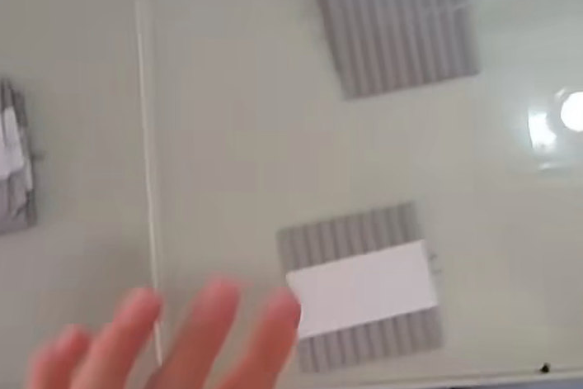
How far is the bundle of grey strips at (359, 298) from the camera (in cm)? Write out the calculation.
Edge pixels: (345, 214), (374, 362)
Physical size ≈ 8.3 cm
Apparent size = √((374 - 345)² + (362 - 214)²) = 151 px
Focal length ≈ 590 px
Depth = focal length · physical size / apparent size = 590 · 8.3 / 151 = 32.4 cm
